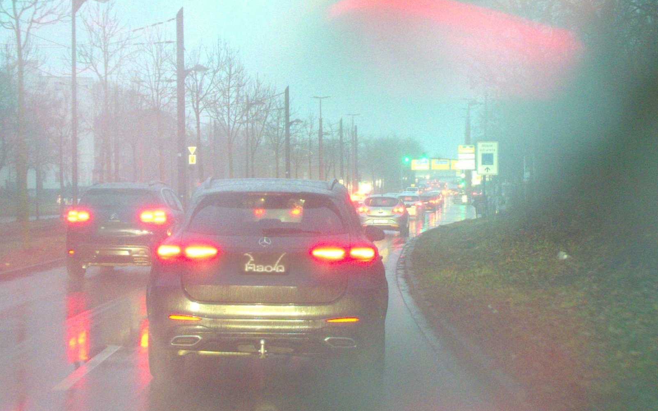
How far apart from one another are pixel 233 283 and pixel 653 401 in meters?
3.00

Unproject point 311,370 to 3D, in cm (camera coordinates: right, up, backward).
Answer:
(-13, -117, -998)

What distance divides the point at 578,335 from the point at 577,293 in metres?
3.78

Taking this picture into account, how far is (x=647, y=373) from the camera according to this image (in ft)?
33.0

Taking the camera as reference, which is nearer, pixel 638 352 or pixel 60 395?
pixel 60 395

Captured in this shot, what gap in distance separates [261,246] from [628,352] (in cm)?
324

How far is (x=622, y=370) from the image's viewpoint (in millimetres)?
10479

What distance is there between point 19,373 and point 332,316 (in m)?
2.21

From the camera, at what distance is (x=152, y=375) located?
9937mm

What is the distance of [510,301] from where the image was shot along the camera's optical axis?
53.8 feet

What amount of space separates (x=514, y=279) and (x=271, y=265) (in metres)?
11.0

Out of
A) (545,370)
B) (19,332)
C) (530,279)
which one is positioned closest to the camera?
(19,332)

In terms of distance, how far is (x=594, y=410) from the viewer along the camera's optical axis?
8739mm

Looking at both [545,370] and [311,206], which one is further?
[545,370]

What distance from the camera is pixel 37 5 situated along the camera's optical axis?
29.9 meters

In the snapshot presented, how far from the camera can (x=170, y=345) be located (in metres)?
9.94

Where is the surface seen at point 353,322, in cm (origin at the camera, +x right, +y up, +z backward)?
(18, -83, -1002)

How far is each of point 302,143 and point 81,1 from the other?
2174cm

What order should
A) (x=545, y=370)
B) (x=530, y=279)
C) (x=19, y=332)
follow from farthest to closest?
(x=530, y=279) > (x=545, y=370) > (x=19, y=332)

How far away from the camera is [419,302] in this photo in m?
9.95

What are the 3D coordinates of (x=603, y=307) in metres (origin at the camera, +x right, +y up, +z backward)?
(2.88, -1.06, -14.77)

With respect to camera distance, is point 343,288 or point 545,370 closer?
point 343,288

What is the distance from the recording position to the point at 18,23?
96.4 ft
